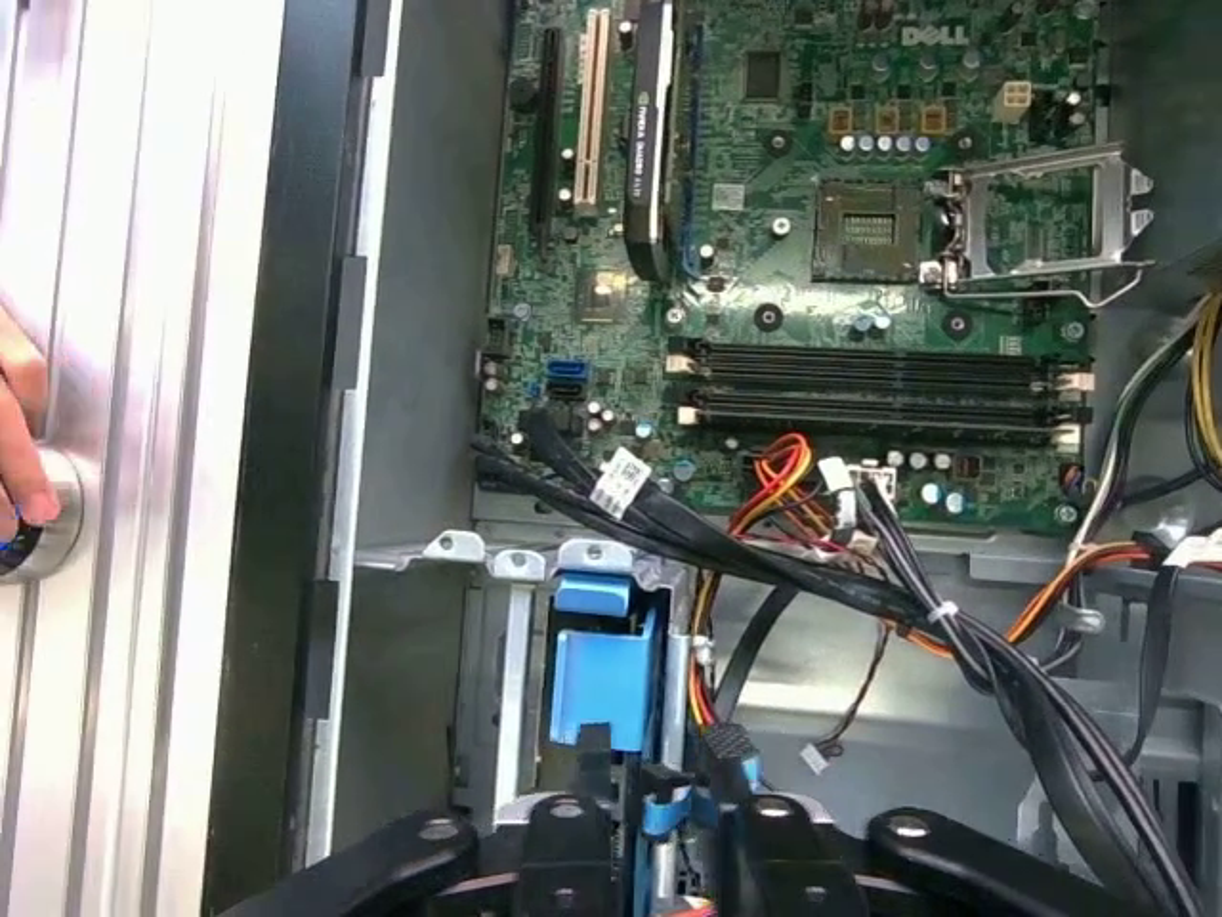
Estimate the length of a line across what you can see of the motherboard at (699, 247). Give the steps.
True size ~ 21.7 cm
Edge pixels: (497, 237), (1027, 265)
Size in pixels = sqrt((1027 - 497)**2 + (265 - 237)**2) = 531 px
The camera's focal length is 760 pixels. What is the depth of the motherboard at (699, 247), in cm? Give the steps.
Depth = focal length * true size / size in pixels = 760 * 21.7 / 531 = 31.1 cm
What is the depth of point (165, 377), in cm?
37.4
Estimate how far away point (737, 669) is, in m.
0.28
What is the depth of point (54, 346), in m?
0.38
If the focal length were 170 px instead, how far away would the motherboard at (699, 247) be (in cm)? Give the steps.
Depth = focal length * true size / size in pixels = 170 * 21.7 / 531 = 6.9 cm
